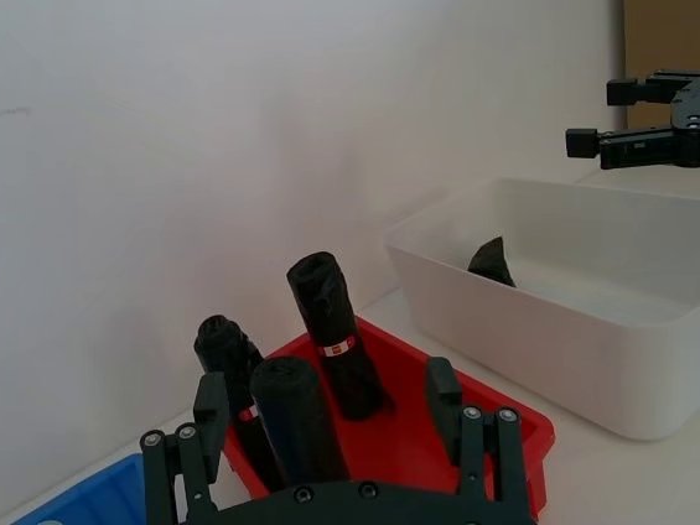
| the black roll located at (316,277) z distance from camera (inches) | 15.4 |
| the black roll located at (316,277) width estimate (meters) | 0.038 |
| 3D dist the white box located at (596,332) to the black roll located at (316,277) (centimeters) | 20.0 |
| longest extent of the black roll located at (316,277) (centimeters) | 15.6 |
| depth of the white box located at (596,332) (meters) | 0.325 |
